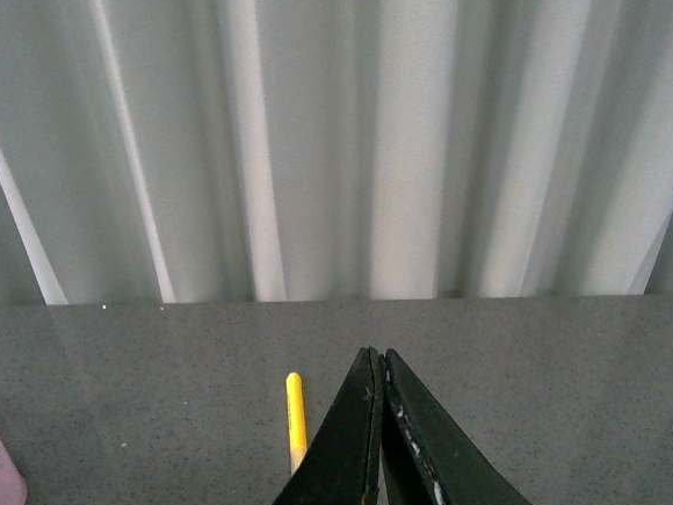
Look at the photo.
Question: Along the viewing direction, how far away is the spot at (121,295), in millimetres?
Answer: about 676mm

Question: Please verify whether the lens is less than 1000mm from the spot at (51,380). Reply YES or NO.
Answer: YES

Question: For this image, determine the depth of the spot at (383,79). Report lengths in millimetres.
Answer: about 511mm

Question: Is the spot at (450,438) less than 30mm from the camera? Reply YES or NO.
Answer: NO

